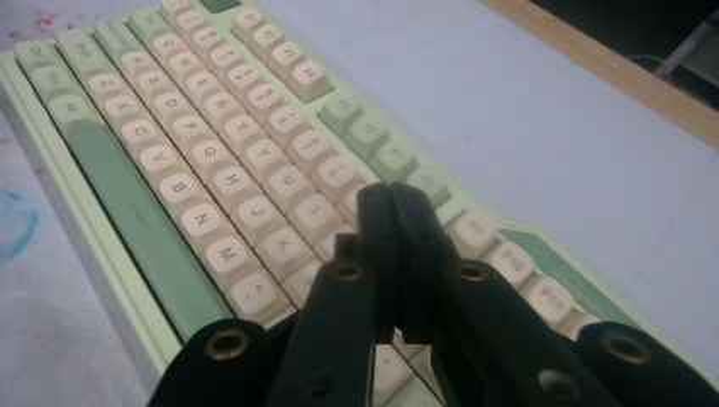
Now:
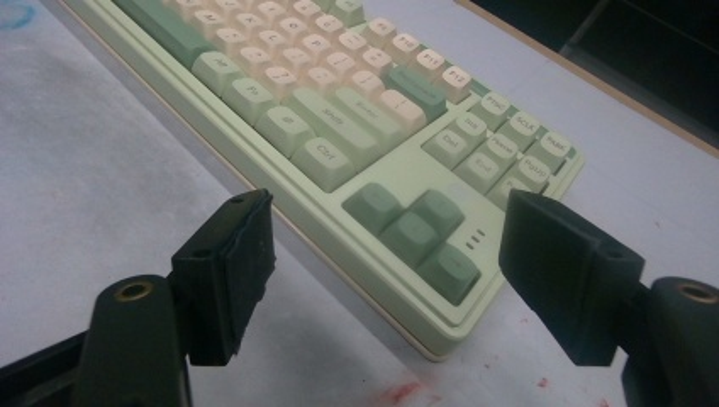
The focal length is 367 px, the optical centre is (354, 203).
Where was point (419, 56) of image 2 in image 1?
[533, 294]
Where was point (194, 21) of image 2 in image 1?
[206, 262]
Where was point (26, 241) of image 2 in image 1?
out of view
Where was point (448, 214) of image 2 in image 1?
out of view
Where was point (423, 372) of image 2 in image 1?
out of view
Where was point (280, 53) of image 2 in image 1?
hidden
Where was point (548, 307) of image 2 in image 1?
on the gripper
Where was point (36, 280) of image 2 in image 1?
out of view
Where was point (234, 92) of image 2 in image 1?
out of view
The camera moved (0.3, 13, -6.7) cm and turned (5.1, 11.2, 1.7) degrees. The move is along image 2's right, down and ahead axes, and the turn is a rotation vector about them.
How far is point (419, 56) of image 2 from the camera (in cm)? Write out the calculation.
In image 1: (533, 294)
Lens distortion: small
Without the rotation = (533, 294) rotated by (-5.1, -11.2, -1.7) degrees = (457, 318)
Shift in y = 318 - 56 = 262 px
Pixels from centre = 318 - 203 = 115 px
Depth = (focal length × move down - pixels from centre × move ahead) / shift = (367 × 13 - 115 × (-6.7)) / 262 = (4771 - (-770.5)) / 262 = 5541.5 / 262 = 21.2 cm
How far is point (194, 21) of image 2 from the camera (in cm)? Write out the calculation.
In image 1: (206, 262)
Lens distortion: small
Without the rotation = (206, 262) rotated by (-5.1, -11.2, -1.7) degrees = (113, 311)
Shift in y = 311 - 21 = 290 px
Pixels from centre = 311 - 203 = 108 px
Depth = (focal length × move down - pixels from centre × move ahead) / shift = (367 × 13 - 108 × (-6.7)) / 290 = (4771 - (-723.6)) / 290 = 5494.6 / 290 = 18.9 cm
